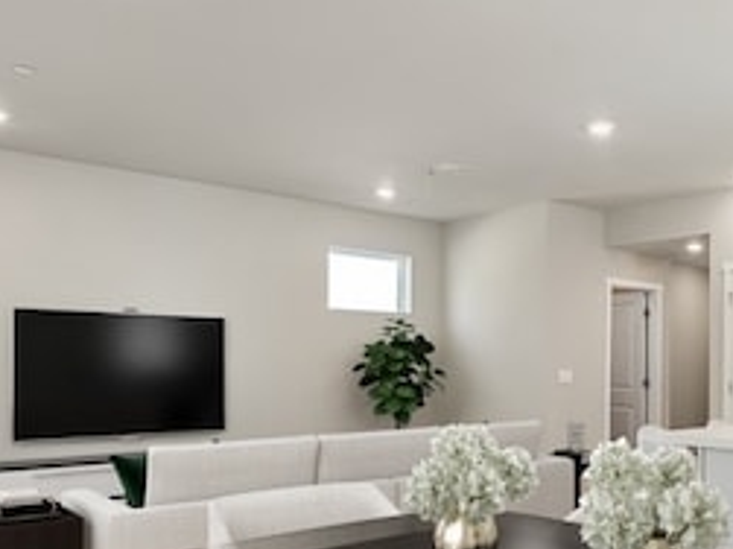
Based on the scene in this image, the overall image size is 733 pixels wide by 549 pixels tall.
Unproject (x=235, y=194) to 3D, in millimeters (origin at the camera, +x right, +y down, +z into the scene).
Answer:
(-983, -619, 7205)

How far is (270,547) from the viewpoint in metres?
2.14

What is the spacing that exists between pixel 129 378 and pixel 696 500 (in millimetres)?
5817

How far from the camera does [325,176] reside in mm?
6603

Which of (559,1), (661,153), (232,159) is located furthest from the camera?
(232,159)

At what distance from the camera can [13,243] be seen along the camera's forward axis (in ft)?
20.9

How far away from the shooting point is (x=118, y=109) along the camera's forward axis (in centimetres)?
529

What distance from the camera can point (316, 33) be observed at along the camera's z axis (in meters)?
3.88

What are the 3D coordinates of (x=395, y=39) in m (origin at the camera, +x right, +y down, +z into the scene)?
(0.18, -1.05, 3.85)

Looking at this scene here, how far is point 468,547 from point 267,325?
222 inches

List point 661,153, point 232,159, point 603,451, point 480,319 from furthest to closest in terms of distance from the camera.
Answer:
point 480,319
point 232,159
point 661,153
point 603,451

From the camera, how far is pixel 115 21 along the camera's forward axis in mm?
3985

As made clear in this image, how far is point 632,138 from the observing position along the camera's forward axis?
5.01 meters

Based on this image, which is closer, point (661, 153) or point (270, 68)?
point (270, 68)

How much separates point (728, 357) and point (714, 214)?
1.20 m

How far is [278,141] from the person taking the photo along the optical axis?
5721 millimetres

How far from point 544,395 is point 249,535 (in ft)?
15.3

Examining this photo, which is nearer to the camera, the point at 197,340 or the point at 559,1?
the point at 559,1

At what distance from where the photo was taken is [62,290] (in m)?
6.48

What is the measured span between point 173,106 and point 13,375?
2.39 m

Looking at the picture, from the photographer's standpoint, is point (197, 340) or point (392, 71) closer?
point (392, 71)

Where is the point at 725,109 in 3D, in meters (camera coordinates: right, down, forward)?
(2.06, -0.96, 4.32)

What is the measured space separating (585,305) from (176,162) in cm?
346
